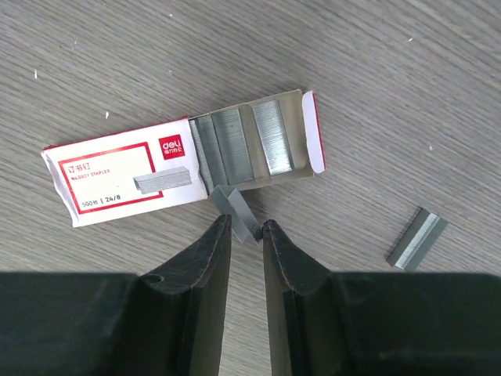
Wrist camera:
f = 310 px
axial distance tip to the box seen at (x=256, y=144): 1.2 in.
